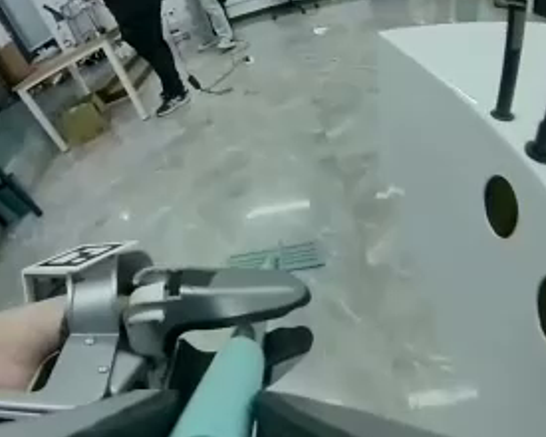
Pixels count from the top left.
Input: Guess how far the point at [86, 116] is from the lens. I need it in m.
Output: 2.277
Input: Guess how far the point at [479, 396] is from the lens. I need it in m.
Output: 0.550
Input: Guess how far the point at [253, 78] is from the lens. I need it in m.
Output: 2.317
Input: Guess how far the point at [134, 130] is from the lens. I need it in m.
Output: 2.186
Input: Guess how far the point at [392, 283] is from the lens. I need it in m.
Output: 0.907
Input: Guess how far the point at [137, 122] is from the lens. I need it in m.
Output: 2.278
